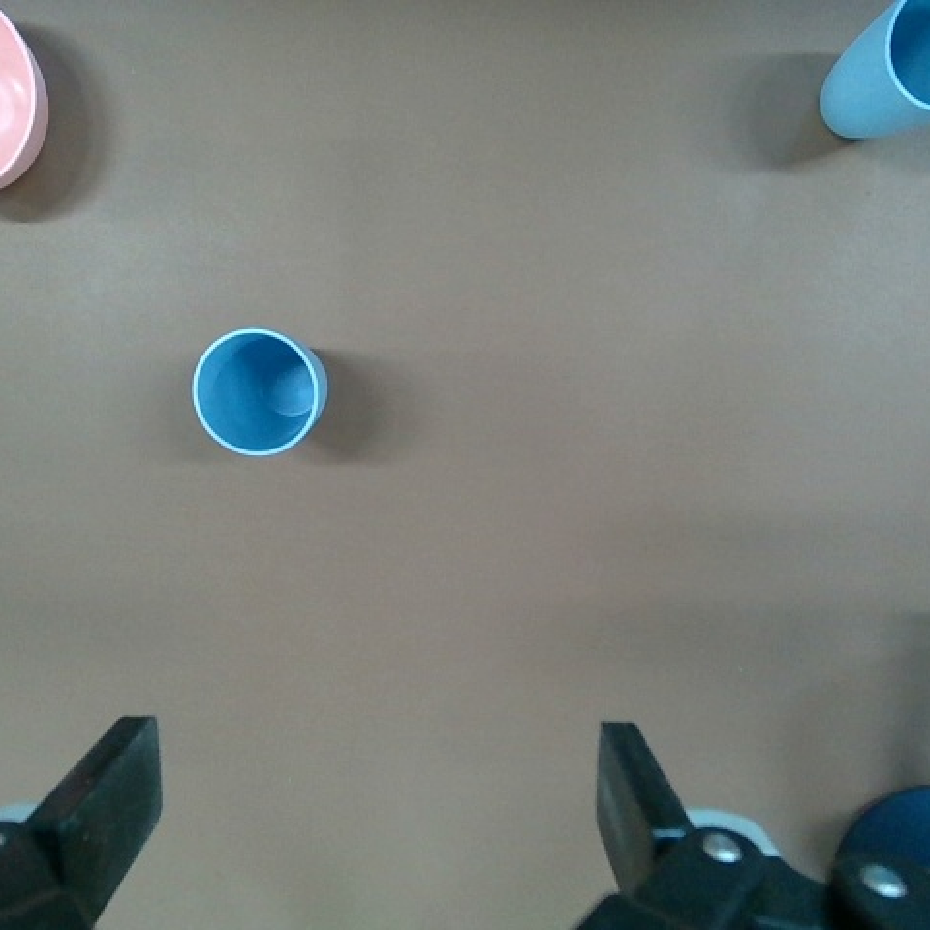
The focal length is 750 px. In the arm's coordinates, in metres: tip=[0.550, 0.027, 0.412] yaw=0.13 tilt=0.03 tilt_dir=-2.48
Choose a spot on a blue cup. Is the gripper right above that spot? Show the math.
Blue cup: at (260, 386)
Where the gripper would land: (429, 474)
Gap right in the image: about -0.125 m
Gap up in the image: about 0.069 m
Image right, in the arm's axes = (cos(yaw), sin(yaw)) = (cos(0.13), sin(0.13)) = (0.992, 0.130)
Image up, in the arm's axes = (-sin(yaw), cos(yaw)) = (-0.130, 0.992)
Move = gap right * image right + gap up * image up = -0.125 * (0.992, 0.130) + 0.069 * (-0.130, 0.992) = (-0.133, 0.052) m
Target = tip + move = (0.550, 0.027) + (-0.133, 0.052) = (0.417, 0.079) m
Length of the move = sqrt((-0.133)^2 + 0.052^2) = 0.143 m
Lined up (within 0.02 m)? 0.143 >= 0.02, so no
